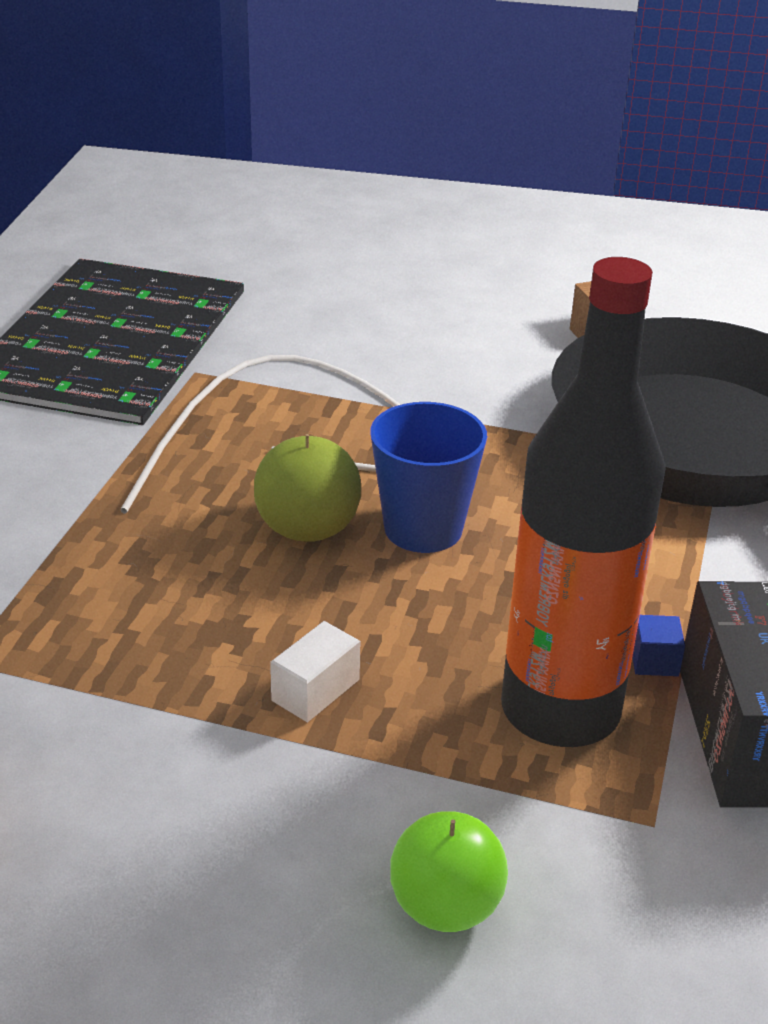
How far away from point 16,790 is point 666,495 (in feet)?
1.711

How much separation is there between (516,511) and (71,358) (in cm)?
41.4

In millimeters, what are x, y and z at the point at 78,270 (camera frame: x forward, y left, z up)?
(1323, 289, 228)

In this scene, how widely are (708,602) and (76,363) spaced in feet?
1.953

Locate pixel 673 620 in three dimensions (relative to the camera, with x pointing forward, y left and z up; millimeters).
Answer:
(906, -187, -70)

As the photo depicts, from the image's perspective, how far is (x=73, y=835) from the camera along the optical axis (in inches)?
30.94

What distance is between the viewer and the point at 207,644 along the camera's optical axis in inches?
36.11

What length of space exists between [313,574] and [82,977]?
1.134 ft

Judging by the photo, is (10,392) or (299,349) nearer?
(10,392)

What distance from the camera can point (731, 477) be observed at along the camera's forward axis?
1.013 metres

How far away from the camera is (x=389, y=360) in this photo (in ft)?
4.008

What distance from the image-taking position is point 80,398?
3.740 feet

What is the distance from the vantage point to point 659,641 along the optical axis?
88.9cm

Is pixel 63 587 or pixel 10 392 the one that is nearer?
pixel 63 587

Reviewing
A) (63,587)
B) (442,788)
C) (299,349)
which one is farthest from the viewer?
(299,349)

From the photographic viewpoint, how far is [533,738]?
0.855 m

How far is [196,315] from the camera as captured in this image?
1258 mm
